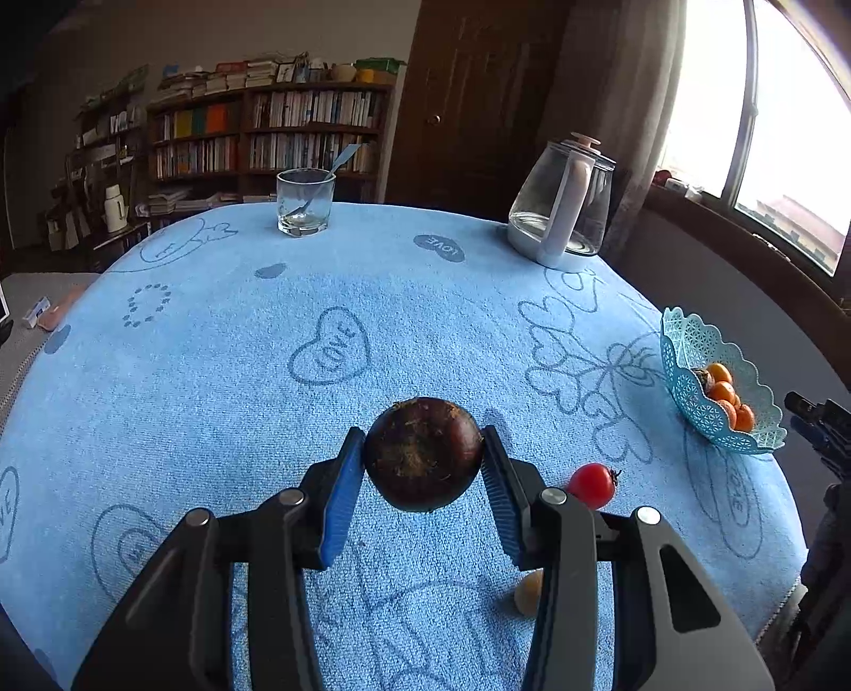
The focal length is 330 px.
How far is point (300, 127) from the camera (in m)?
1.391
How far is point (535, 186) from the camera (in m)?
0.427
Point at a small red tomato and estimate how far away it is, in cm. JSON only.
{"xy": [592, 483], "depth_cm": 15.9}
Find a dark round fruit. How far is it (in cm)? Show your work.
Position in the image: (424, 445)
Opposite edges: (376, 487), (472, 416)
Size in the image = √((472 - 376)² + (487 - 416)²) = 119 px
Actual size ≈ 4.1 cm
Distance from the camera = focal length · actual size / size in the image = 330 · 4.1 / 119 = 11.4 cm
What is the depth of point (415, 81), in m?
1.394
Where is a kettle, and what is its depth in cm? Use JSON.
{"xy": [559, 209], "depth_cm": 34.9}
